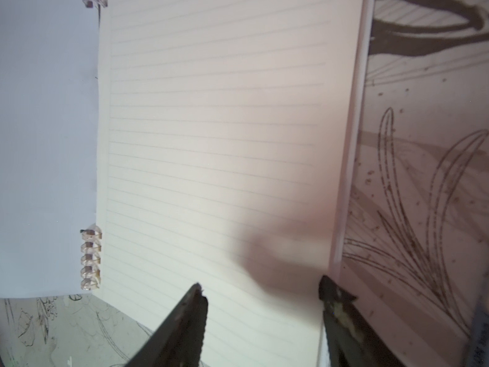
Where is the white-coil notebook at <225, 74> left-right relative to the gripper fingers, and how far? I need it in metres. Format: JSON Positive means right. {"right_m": -0.021}
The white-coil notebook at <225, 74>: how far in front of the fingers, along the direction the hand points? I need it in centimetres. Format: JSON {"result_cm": 5.9}
